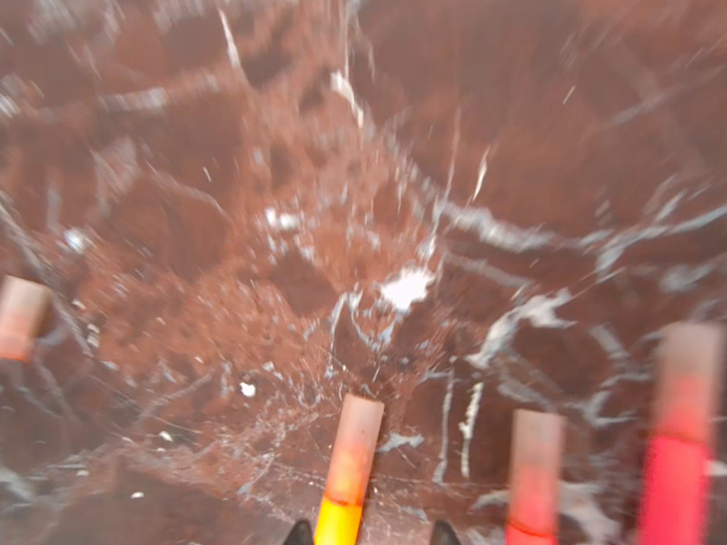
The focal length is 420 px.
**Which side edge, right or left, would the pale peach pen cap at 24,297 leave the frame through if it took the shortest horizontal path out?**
left

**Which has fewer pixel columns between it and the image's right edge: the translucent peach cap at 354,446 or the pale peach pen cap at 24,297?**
the translucent peach cap

